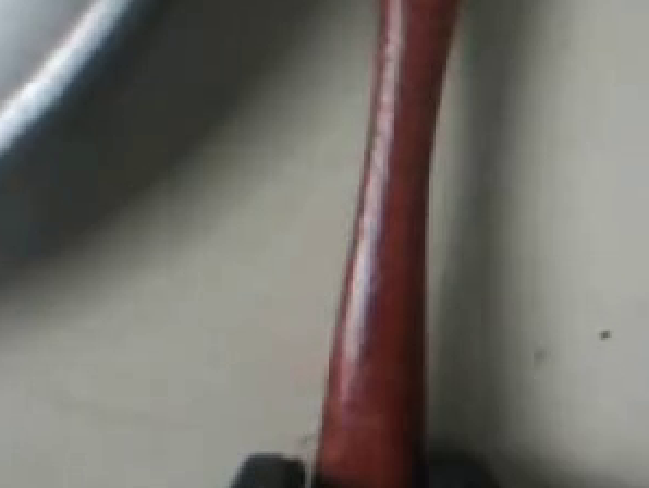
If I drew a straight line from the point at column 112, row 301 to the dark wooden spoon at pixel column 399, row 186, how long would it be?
Roughly 43 millimeters.
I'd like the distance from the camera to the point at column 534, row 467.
Roughly 127 millimeters.
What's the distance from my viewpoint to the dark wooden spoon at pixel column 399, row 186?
Roughly 107 millimeters.
